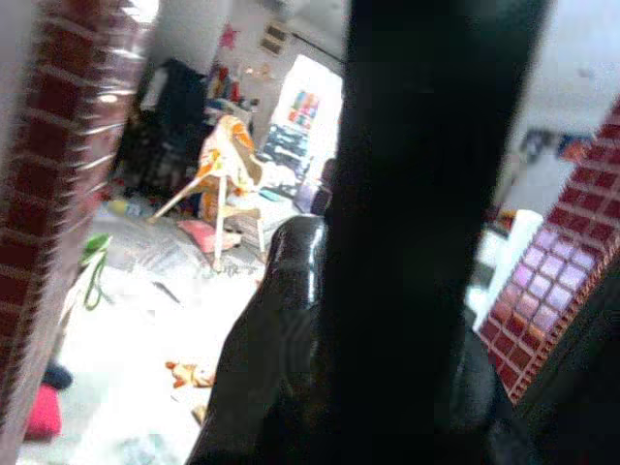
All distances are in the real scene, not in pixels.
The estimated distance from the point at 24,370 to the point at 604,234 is 997 millimeters.
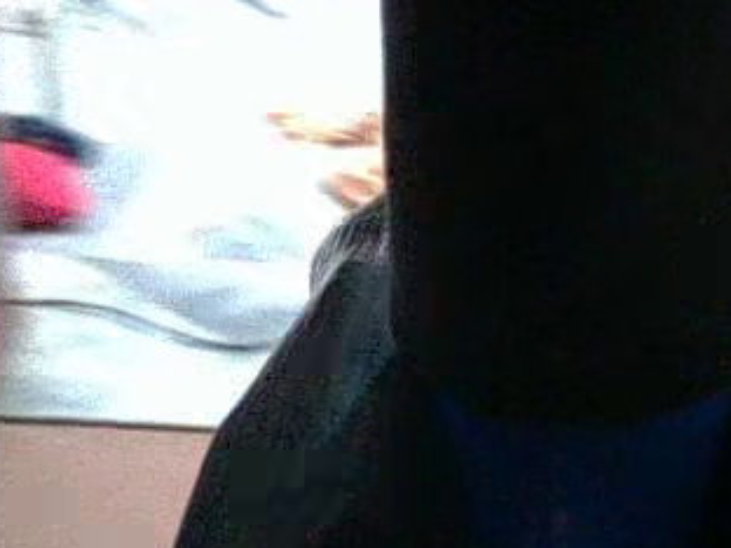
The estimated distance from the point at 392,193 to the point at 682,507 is 29 millimeters.
